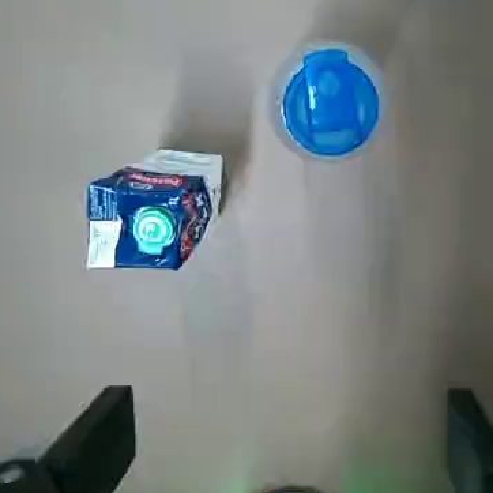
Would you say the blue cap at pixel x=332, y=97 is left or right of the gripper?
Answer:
Looks like right.
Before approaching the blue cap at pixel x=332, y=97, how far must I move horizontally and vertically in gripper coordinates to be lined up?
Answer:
Move the gripper 1.2 centimeters to the right and 10.7 centimeters up.
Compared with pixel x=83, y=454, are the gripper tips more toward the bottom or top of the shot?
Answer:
The gripper tips are closer to the top edge than pixel x=83, y=454.
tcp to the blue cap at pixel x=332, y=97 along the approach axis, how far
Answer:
19.1 centimeters ahead.
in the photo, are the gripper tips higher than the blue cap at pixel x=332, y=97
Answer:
No.
